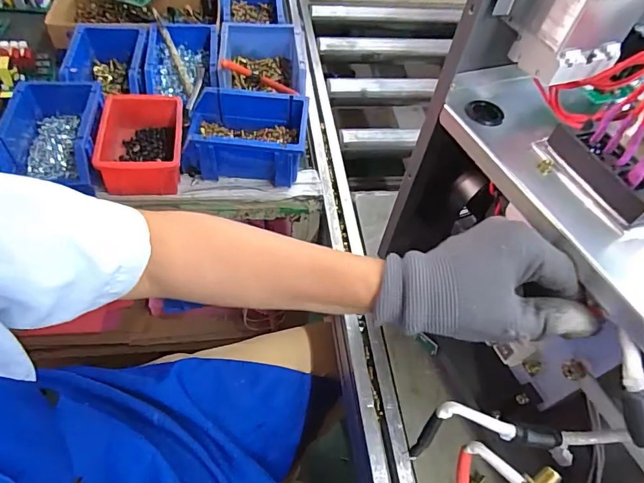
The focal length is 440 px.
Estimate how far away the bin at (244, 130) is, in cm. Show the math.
Opposite edges: (186, 139), (306, 139)
True span ≈ 15.7 cm
Apparent span = 306 - 186 = 120 px
Distance from the camera = focal length × true span / apparent span = 440 × 15.7 / 120 = 57.6 cm
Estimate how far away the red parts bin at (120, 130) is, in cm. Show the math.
Opposite edges: (137, 94), (137, 196)
True span ≈ 13.2 cm
Apparent span = 196 - 94 = 102 px
Distance from the camera = focal length × true span / apparent span = 440 × 13.2 / 102 = 56.9 cm
